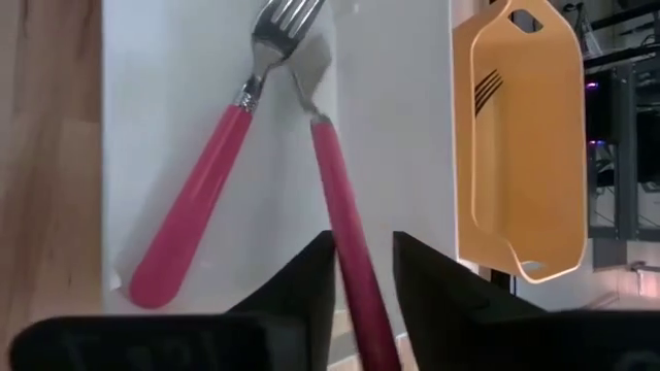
Do you know how far the fingertips are from the fork located at column 287, row 15? Measure in inches. 5.2 inches
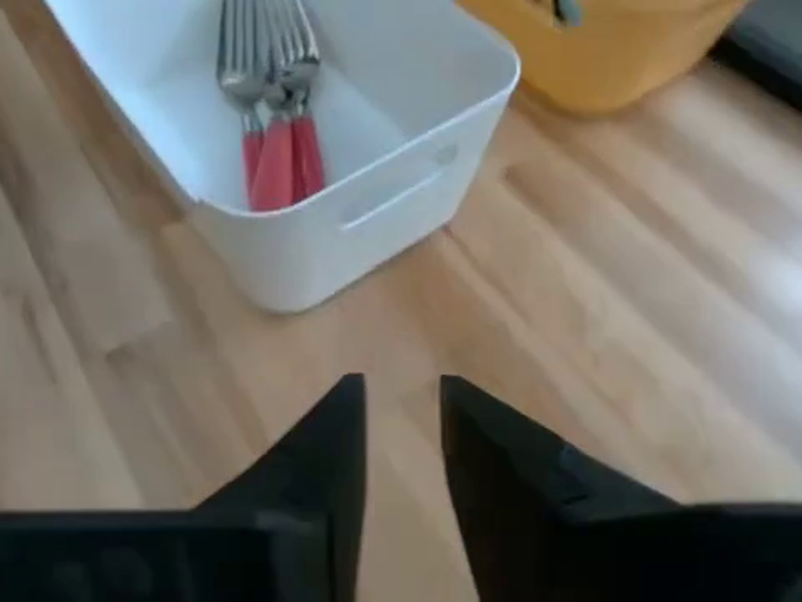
Do you know how far the fingertips are from the white bin located at column 416, row 82? Measure in inches. 8.2 inches
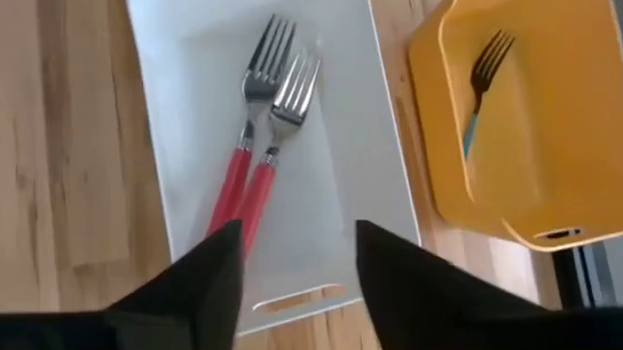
Do you know how far the fingertips are from the fork located at column 493, row 55? Measure in inches. 12.8 inches
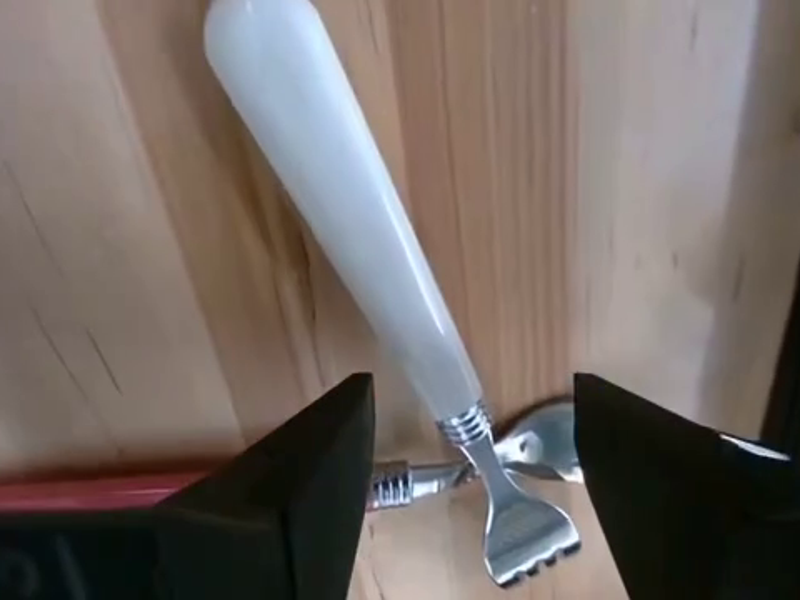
Do you know how far the fingertips are from the fork located at column 269, row 44? Measure in inches. 2.9 inches
